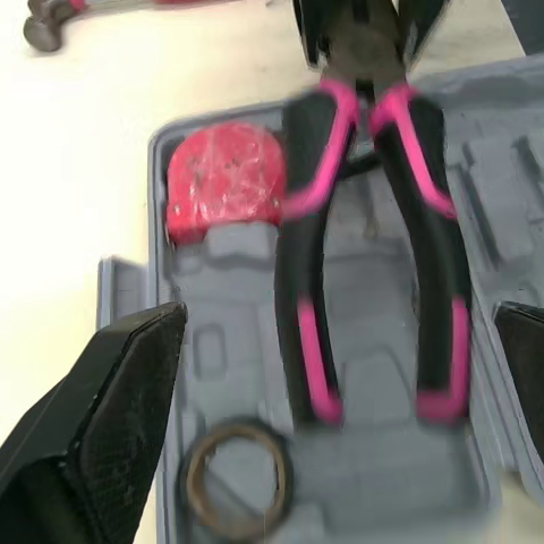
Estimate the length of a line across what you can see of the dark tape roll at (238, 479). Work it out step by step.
Actual size ~ 4.4 cm
Edges: (180, 479), (292, 479)
Apparent size = 292 - 180 = 112 px
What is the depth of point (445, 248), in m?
0.113
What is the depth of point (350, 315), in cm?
19.1
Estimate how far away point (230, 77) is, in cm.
26.7
